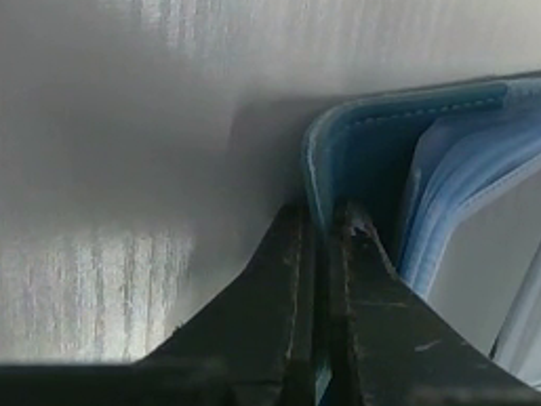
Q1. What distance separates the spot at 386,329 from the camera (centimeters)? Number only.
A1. 8.9

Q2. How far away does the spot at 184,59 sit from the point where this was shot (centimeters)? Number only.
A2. 11.5

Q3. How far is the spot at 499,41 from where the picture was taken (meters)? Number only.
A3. 0.149

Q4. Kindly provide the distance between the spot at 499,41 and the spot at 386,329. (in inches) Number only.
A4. 3.2

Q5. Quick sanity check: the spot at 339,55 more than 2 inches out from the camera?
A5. Yes

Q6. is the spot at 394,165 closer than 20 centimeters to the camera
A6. Yes

